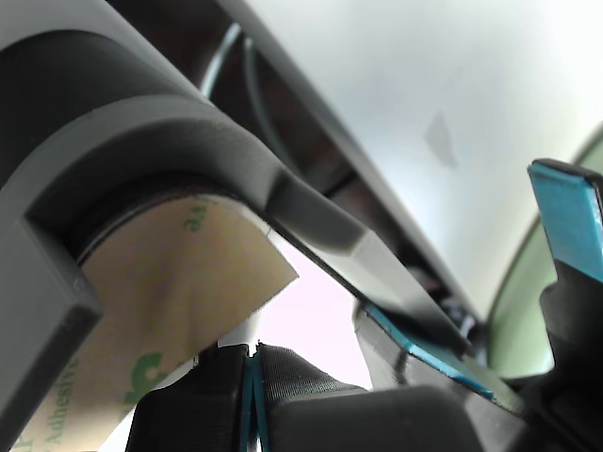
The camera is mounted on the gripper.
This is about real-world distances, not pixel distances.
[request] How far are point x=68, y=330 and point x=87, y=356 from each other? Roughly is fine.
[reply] 0.03 metres.
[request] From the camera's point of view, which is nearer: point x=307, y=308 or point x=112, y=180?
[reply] Point x=112, y=180.
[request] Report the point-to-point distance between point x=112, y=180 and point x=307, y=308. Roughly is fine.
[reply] 0.06 metres.
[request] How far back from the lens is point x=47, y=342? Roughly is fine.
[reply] 0.08 metres.
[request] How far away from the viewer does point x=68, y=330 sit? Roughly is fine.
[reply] 0.08 metres.
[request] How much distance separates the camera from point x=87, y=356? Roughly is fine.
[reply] 0.10 metres.
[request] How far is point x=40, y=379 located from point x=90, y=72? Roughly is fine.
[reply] 0.06 metres.
